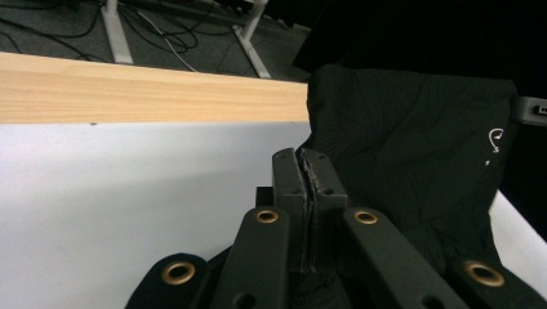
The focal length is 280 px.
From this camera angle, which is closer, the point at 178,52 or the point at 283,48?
the point at 178,52

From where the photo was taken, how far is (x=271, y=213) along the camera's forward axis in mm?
75

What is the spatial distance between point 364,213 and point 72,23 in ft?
4.937

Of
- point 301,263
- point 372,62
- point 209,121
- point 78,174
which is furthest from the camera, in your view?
point 372,62

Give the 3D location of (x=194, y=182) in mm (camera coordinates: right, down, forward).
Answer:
(-64, 22, 224)

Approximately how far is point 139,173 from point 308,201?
0.164m

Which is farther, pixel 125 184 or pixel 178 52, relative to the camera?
pixel 178 52

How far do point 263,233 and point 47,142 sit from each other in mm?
198

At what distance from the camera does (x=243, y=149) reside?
270mm

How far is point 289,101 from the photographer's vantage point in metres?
0.401

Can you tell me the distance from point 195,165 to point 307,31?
7.511ft

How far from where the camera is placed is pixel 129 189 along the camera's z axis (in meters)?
0.196

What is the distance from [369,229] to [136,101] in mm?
264

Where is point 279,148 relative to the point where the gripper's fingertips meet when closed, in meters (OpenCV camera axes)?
(-0.004, -0.014, 0.184)

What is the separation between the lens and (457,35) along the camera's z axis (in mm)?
1133

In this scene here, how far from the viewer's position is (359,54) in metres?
1.421

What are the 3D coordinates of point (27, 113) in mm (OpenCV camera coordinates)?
(-187, -31, 211)

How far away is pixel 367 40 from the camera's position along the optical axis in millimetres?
1364

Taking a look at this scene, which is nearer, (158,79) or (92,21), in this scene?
(158,79)

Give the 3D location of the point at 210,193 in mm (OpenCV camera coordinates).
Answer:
(-50, 31, 225)

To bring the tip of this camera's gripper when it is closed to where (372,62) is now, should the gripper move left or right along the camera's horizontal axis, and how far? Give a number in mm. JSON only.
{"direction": "right", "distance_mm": 499}

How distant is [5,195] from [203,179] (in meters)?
0.119

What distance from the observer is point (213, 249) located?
7.83 inches

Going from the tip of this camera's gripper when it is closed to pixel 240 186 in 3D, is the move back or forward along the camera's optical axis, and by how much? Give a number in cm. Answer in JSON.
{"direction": "forward", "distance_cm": 13.0}

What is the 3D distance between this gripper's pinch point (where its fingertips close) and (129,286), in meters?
0.127

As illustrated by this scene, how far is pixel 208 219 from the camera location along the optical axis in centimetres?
21.0

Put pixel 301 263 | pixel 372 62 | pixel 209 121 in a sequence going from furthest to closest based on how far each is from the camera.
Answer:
1. pixel 372 62
2. pixel 209 121
3. pixel 301 263
